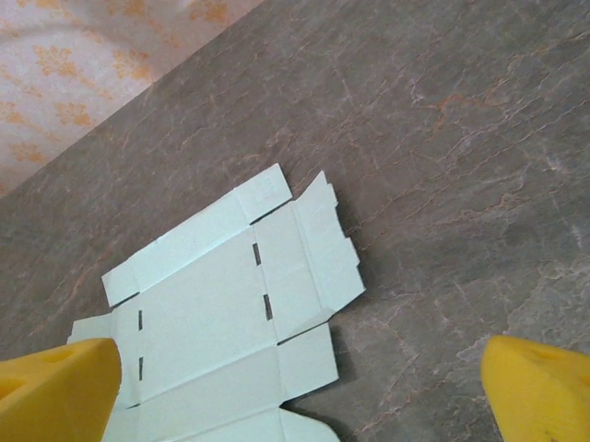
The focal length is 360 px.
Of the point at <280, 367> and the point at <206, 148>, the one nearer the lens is the point at <280, 367>.
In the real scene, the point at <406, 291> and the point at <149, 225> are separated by 28.8 cm, point to point.
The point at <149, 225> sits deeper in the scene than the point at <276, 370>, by 14.6 cm.
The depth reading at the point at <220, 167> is 35.9 cm.
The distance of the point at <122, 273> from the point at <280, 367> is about 22.9 cm.
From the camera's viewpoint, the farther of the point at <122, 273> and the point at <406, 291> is the point at <122, 273>.
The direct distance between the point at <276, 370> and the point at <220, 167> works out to 20.2 cm.
